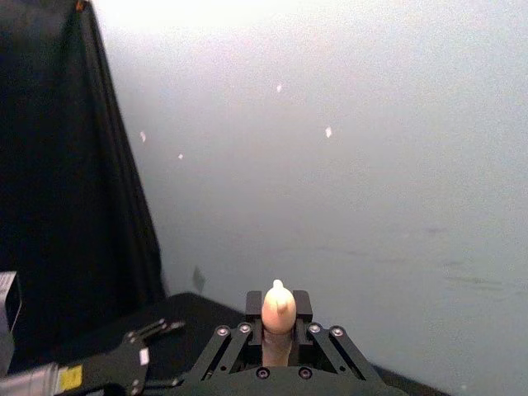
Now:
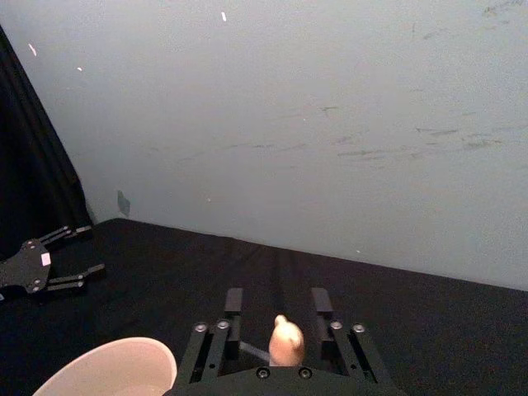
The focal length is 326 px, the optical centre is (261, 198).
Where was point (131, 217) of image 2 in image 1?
[204, 293]
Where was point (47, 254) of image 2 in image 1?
[145, 350]
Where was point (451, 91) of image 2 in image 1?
out of view
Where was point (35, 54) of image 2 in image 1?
[144, 140]
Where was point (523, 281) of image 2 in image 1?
out of view
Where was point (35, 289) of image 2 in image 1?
[134, 391]
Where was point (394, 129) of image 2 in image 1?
[517, 264]
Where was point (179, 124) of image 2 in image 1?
[269, 218]
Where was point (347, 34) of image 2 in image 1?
[463, 164]
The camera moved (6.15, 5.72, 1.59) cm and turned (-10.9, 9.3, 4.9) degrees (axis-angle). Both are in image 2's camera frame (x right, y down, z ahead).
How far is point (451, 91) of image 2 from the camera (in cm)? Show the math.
Match in image 1: out of view, so can't triangulate
Depth ≈ 31.8 cm
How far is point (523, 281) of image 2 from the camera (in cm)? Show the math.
Match in image 1: out of view, so can't triangulate
Depth ≈ 35.2 cm
